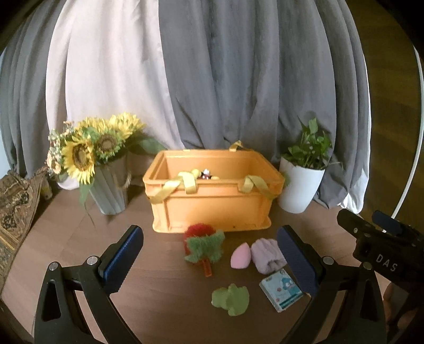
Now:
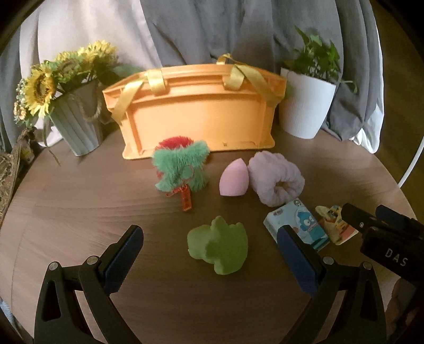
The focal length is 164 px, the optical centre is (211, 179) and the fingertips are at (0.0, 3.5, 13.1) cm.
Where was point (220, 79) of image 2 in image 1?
[236, 185]
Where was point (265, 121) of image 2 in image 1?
[265, 209]
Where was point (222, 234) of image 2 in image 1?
[234, 293]
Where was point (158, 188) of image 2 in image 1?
[186, 259]
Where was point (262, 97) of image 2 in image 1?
[264, 196]
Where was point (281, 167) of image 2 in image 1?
[272, 252]
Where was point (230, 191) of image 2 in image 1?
[238, 265]
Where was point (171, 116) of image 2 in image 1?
[196, 206]
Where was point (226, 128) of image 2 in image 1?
[236, 216]
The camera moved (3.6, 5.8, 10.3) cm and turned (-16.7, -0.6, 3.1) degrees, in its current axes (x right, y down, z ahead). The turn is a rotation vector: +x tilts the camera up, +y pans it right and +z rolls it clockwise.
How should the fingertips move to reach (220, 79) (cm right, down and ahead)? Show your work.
Match in image 1: (236, 185)
Lens distortion: too large to triangulate
Estimated depth: about 19.5 cm
Right of the camera: about 1.4 cm
Down from the camera: about -13.8 cm
From the fingertips = (right, down, depth) - fingertips = (1.4, -13.8, 19.5) - (0.0, 3.5, 13.1) = (1.4, -17.3, 6.4) cm
Would closing now pinch that exact spot? no
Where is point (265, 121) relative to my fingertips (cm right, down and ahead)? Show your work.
Match in image 1: (265, 209)
Lens distortion: too large to triangulate
Estimated depth: about 25.9 cm
Right of the camera: about 9.4 cm
Down from the camera: about -10.1 cm
From the fingertips = (right, down, depth) - fingertips = (9.4, -10.1, 25.9) - (0.0, 3.5, 13.1) = (9.4, -13.6, 12.8) cm
Would closing now pinch that exact spot? no
